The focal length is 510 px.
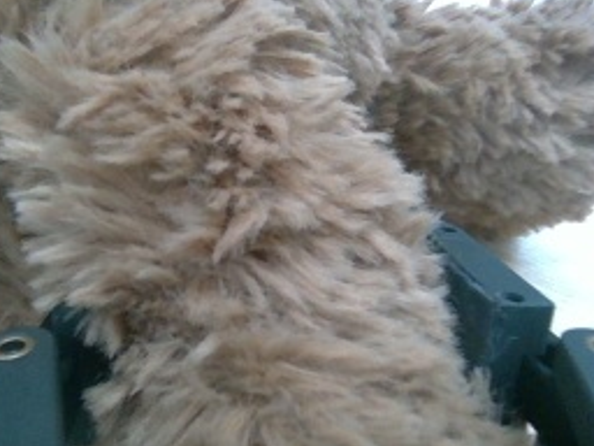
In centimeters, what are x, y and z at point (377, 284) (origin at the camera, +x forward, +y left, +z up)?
(6.9, -1.0, -0.8)

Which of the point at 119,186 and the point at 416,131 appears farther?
the point at 416,131

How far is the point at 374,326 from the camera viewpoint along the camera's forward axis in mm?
67

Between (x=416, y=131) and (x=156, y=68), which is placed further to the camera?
(x=416, y=131)

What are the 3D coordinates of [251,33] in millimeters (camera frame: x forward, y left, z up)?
(69, 6, 26)

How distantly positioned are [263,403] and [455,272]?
3.8 cm

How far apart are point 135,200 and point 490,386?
5.5 centimetres

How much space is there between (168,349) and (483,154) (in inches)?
3.45

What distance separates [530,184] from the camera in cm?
12.6

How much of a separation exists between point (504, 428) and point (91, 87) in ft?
0.23

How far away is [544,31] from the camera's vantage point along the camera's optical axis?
0.351ft

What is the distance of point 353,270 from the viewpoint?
0.227ft

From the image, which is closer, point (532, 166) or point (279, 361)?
point (279, 361)

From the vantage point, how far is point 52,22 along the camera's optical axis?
68mm

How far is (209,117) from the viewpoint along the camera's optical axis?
0.07 meters

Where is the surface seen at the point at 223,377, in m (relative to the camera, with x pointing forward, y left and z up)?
(0.063, 0.009, -0.019)

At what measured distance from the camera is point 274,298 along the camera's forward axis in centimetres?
6.6

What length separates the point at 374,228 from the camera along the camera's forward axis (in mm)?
71

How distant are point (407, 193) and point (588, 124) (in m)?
0.06

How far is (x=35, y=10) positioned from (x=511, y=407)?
89 millimetres

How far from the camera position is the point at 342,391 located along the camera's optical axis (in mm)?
63
